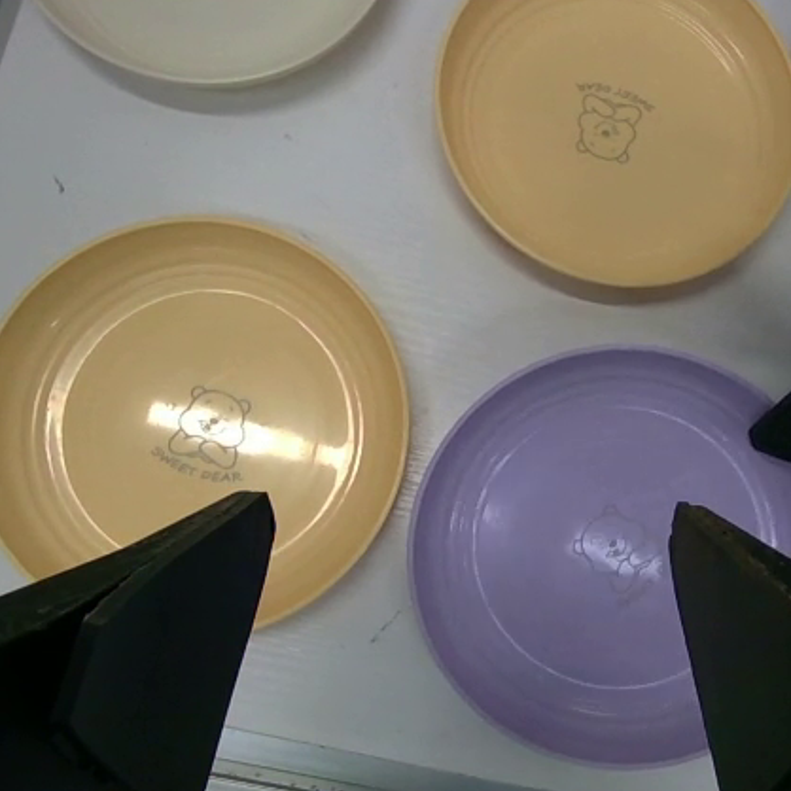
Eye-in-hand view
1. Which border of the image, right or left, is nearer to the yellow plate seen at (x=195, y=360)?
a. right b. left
b
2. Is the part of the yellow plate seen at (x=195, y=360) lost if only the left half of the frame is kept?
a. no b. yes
a
